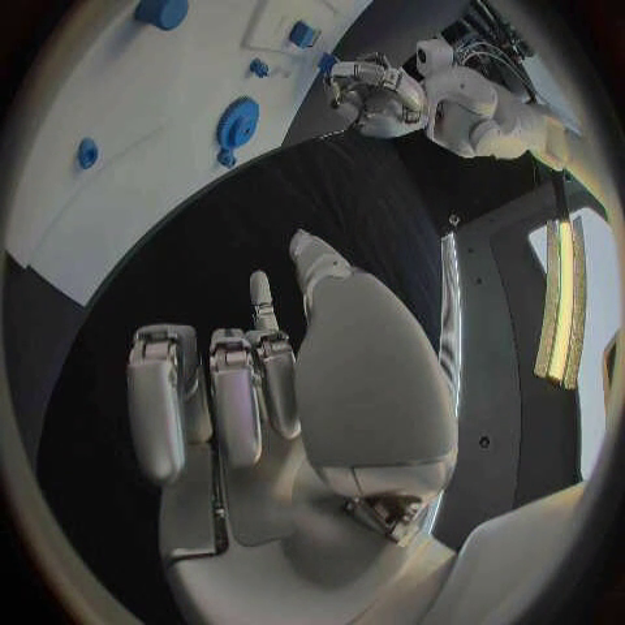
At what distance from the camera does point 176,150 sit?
0.118 metres

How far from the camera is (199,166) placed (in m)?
0.168

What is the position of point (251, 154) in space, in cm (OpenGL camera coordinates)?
(-9.8, 21.9, -24.7)

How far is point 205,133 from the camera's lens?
134mm

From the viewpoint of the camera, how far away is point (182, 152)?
0.129 m

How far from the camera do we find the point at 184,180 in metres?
0.161

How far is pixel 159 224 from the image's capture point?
0.172 meters

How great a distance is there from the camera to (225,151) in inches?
7.01

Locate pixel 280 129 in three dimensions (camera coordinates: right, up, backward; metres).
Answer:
(-0.051, 0.265, -0.249)

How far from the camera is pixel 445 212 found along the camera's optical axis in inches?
70.59

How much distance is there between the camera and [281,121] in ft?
0.762
